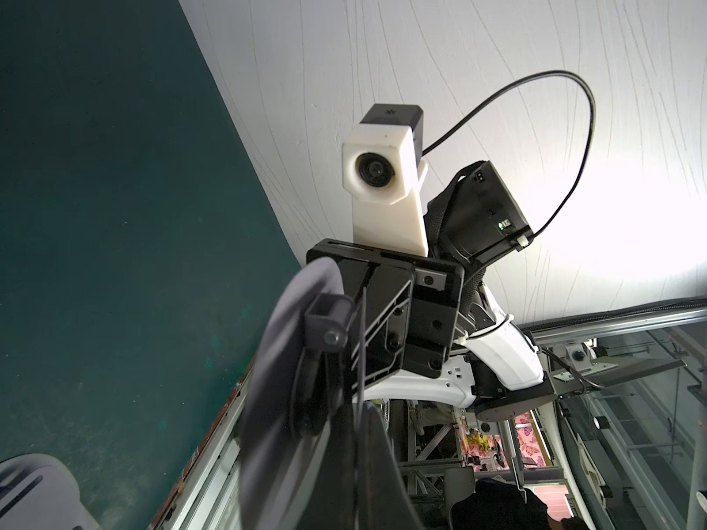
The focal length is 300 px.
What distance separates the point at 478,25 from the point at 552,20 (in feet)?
0.395

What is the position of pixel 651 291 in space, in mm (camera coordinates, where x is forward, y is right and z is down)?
(642, 664, 55)

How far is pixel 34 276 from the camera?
0.261m

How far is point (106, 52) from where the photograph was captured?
36.5cm

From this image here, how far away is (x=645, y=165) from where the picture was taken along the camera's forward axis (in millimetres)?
543

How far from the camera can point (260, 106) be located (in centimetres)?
61.3

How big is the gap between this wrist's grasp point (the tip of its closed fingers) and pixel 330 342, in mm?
26

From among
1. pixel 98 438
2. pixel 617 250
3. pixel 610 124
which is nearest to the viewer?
pixel 98 438

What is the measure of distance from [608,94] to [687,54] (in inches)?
4.58

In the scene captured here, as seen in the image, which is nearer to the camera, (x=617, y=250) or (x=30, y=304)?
(x=30, y=304)

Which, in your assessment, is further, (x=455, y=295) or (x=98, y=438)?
(x=98, y=438)

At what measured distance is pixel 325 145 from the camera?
0.625 m

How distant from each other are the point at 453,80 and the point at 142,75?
498 millimetres

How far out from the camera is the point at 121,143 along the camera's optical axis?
0.360 meters

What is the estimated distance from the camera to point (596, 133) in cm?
53.4

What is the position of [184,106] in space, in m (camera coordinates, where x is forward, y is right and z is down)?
(0.469, -0.266, -0.234)

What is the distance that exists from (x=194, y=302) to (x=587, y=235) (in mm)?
746

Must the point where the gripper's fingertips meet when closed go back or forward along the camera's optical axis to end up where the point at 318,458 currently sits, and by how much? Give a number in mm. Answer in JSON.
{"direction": "back", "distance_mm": 21}

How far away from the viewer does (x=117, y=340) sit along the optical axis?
1.025 feet

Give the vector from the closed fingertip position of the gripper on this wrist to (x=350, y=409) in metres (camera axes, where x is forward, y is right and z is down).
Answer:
(-0.005, -0.004, -0.007)

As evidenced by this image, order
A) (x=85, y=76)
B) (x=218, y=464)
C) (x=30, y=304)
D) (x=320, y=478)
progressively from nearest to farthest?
1. (x=320, y=478)
2. (x=30, y=304)
3. (x=85, y=76)
4. (x=218, y=464)

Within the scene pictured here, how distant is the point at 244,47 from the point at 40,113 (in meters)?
0.393

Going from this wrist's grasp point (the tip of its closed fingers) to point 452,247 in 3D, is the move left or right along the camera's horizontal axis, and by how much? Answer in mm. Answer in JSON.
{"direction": "right", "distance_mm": 79}

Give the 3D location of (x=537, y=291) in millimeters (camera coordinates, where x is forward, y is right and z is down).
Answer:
(687, 433, 57)

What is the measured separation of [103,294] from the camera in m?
0.308

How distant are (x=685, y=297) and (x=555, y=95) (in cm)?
52.1

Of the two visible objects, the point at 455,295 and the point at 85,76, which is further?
the point at 85,76
